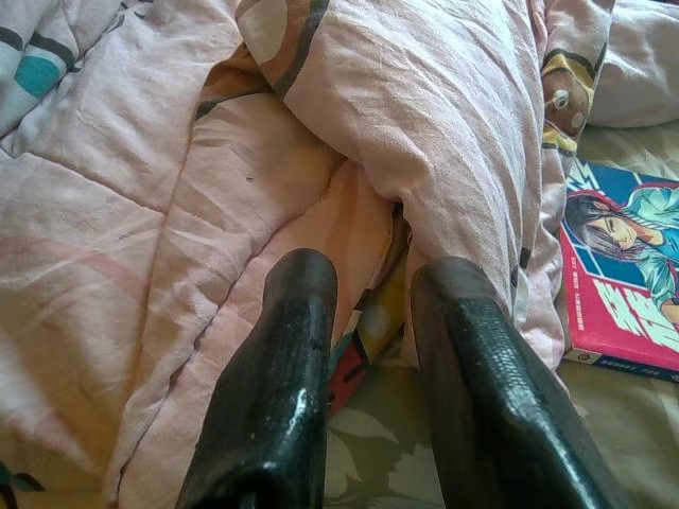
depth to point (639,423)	20 cm.
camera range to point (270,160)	20 cm.
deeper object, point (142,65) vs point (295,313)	Point (142,65).
